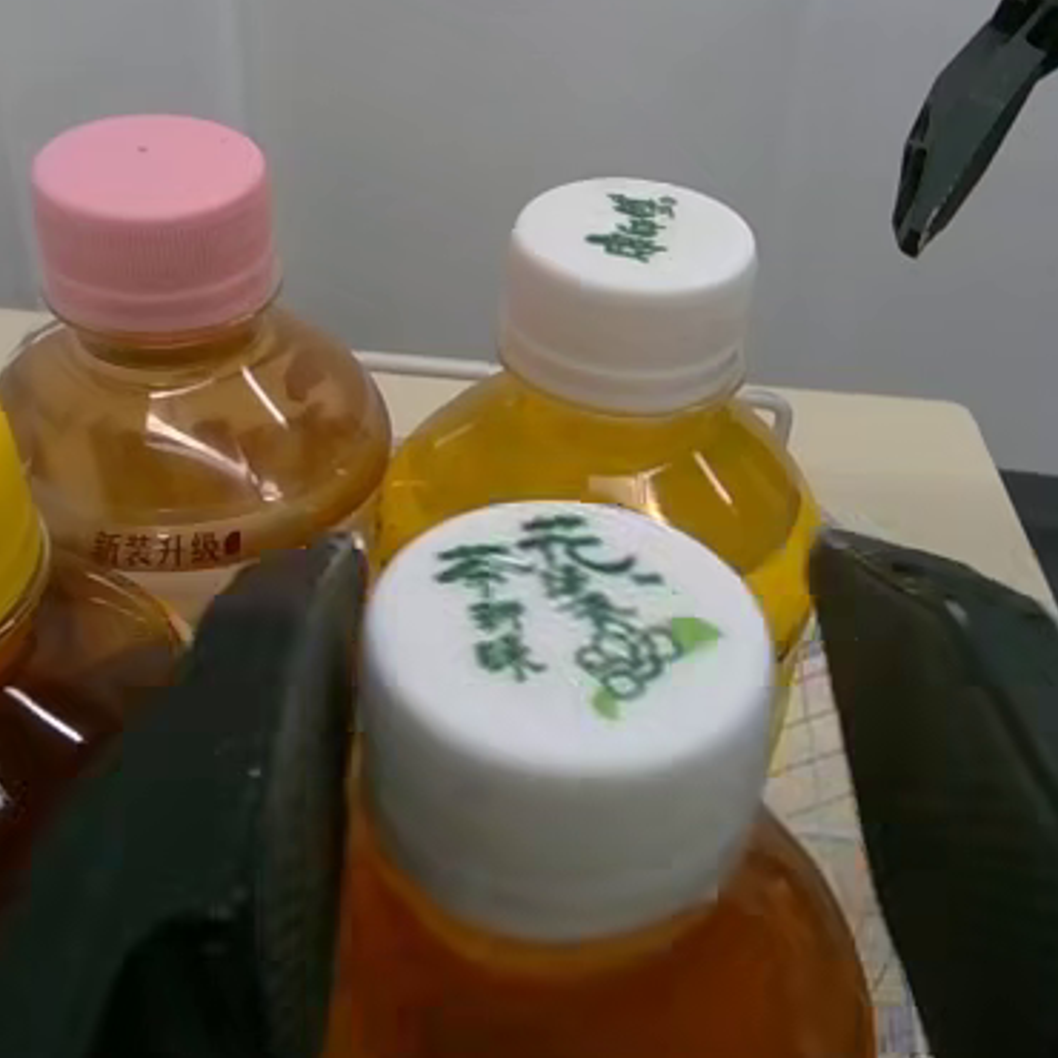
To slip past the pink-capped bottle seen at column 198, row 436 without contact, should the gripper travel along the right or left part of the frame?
Right
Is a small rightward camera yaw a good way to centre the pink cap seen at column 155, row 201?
No
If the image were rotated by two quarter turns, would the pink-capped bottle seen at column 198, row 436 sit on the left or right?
Right
